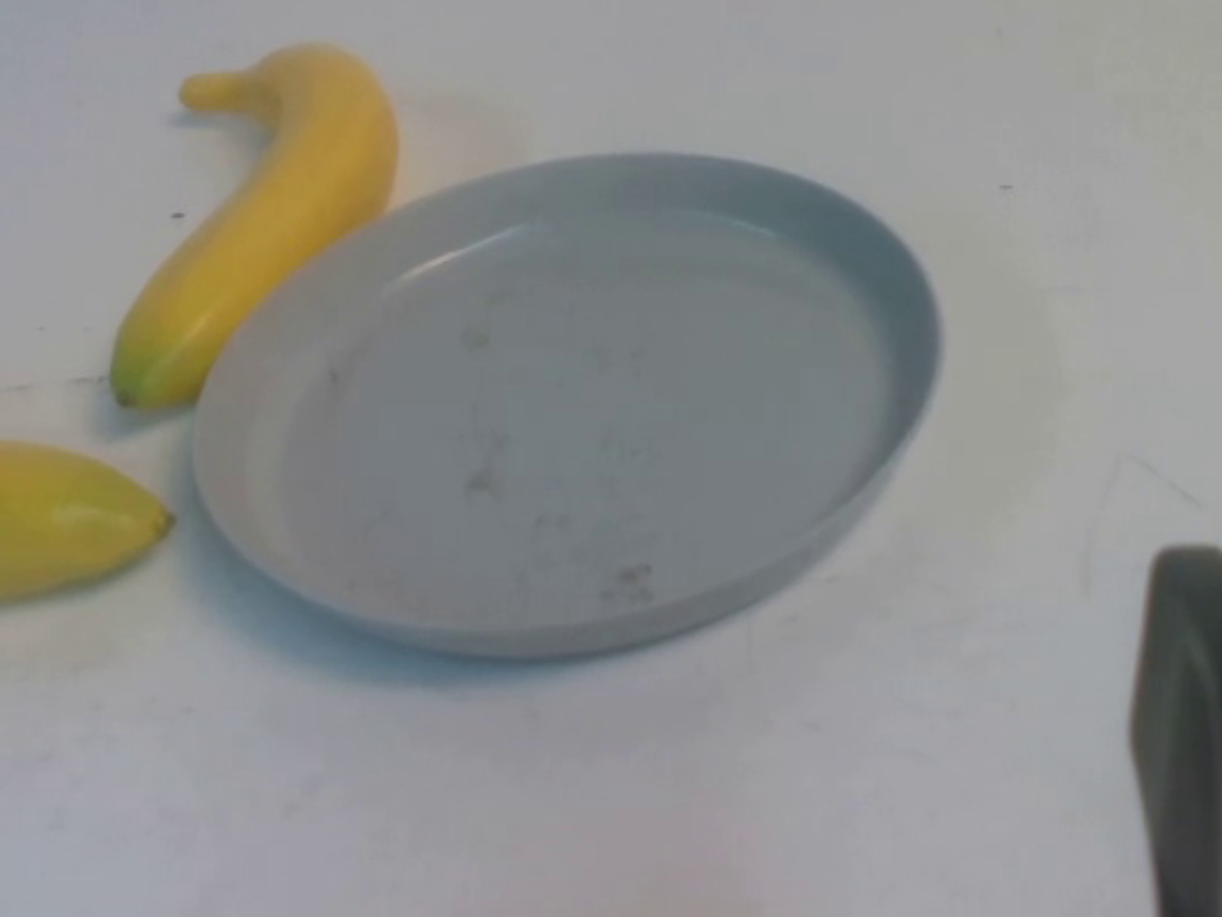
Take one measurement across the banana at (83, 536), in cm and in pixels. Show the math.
Actual span ≈ 2.9 cm
Edges: (83, 457), (83, 581)
Apparent span = 581 − 457 = 124 px
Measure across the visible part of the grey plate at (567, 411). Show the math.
Actual span ≈ 18.7 cm
Edges: (210, 508), (935, 307)
Apparent span = √((935 − 210)² + (508 − 307)²) = 752 px
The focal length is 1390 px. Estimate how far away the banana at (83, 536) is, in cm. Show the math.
Depth = focal length × actual span ÷ apparent span = 1390 × 2.9 ÷ 124 = 32.5 cm
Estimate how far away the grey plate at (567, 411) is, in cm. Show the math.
Depth = focal length × actual span ÷ apparent span = 1390 × 18.7 ÷ 752 = 34.6 cm
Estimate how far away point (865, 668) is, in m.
0.289
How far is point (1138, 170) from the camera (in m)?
0.422
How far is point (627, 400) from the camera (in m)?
0.361
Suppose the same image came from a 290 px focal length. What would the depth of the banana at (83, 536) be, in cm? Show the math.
Depth = focal length × actual span ÷ apparent span = 290 × 2.9 ÷ 124 = 6.8 cm
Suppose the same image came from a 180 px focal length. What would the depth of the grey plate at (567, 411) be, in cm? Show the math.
Depth = focal length × actual span ÷ apparent span = 180 × 18.7 ÷ 752 = 4.5 cm
